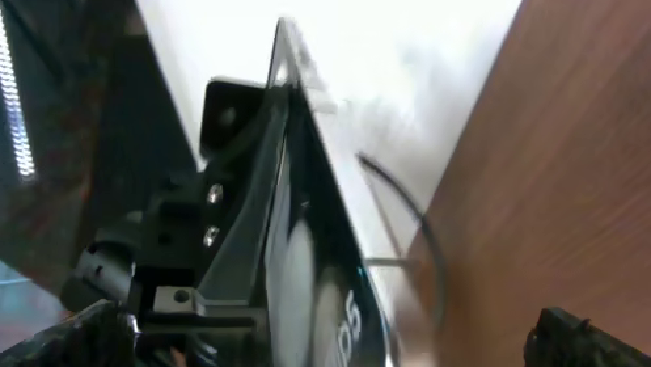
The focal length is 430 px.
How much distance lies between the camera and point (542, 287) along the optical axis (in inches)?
17.69

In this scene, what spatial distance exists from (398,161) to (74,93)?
189.2 centimetres

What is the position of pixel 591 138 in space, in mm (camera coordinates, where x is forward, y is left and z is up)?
(355, -227, 39)

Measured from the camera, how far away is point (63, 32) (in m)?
1.959

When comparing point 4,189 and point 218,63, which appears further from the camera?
point 4,189

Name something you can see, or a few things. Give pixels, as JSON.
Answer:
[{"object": "glossy phone", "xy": [305, 275]}]

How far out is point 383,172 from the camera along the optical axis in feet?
2.211

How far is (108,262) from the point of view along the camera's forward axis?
248mm

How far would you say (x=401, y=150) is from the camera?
63.2 cm

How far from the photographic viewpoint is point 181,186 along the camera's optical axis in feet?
0.627

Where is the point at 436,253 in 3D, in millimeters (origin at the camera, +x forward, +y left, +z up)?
(764, -200, -125)

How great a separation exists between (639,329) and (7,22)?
239.2 cm

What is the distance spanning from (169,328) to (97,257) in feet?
0.337

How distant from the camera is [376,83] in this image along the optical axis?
0.509 metres

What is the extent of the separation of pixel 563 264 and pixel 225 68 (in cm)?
40.2

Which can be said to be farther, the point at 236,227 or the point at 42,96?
the point at 42,96

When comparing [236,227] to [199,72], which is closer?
[236,227]

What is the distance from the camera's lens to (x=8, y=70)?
1.870 m
